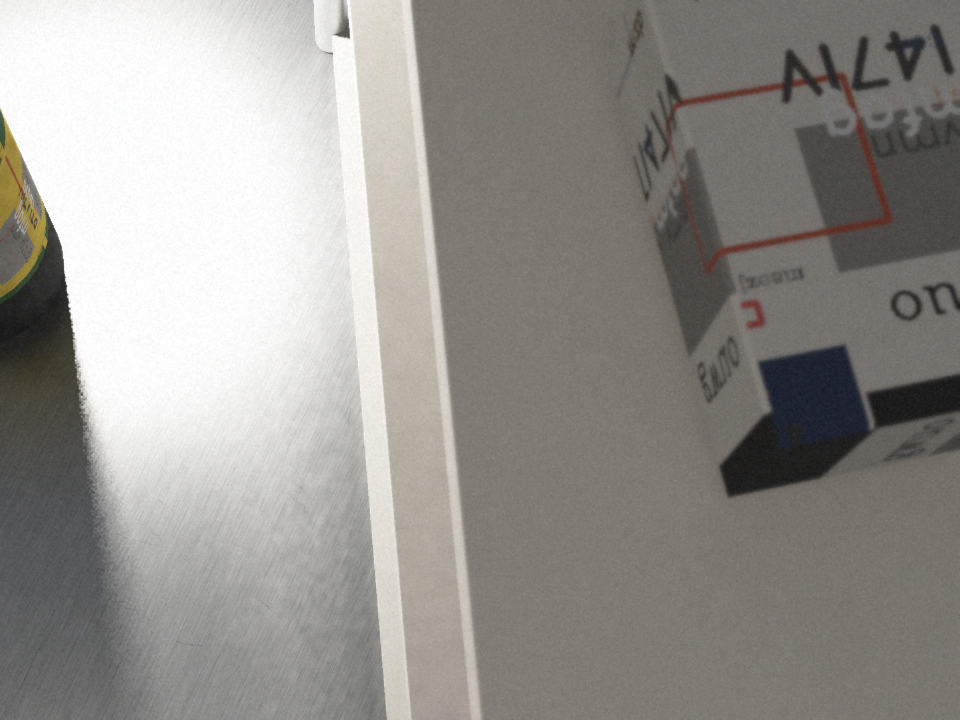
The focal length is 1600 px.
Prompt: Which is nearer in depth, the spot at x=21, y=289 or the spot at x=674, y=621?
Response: the spot at x=674, y=621

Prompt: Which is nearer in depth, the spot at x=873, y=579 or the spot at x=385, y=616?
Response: the spot at x=873, y=579

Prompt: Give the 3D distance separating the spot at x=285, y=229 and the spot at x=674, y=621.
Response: around 54.0 cm

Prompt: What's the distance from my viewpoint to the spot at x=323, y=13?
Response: around 73.9 cm

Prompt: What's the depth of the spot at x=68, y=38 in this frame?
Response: around 76.5 cm

